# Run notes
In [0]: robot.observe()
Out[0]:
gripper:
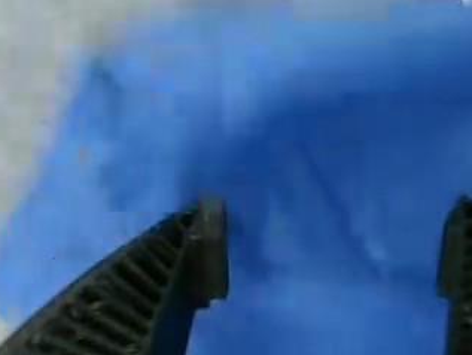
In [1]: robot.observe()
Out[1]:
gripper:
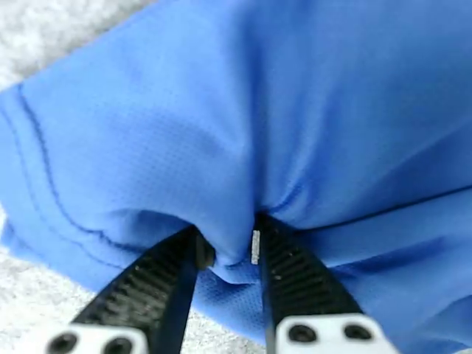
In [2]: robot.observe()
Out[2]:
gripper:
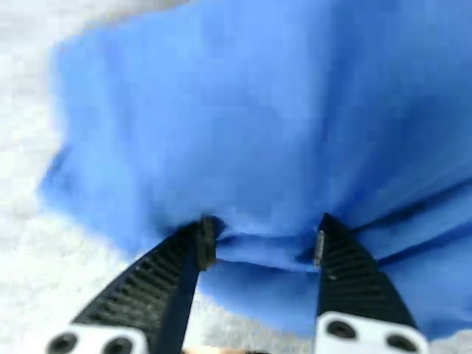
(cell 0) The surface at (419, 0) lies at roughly 158 mm from the camera.
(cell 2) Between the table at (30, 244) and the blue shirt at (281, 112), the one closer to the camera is the blue shirt.
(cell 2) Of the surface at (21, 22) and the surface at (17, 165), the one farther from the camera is the surface at (17, 165).
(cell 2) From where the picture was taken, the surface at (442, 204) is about 115 mm away.
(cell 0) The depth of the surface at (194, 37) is 160 mm.
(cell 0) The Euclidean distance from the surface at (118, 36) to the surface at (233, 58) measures 29 mm.
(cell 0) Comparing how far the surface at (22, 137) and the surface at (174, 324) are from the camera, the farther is the surface at (22, 137).
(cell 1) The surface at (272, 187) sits 114 mm from the camera.
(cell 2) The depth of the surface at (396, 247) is 122 mm.
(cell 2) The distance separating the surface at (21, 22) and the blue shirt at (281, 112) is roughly 82 mm.
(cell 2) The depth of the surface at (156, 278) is 94 mm.
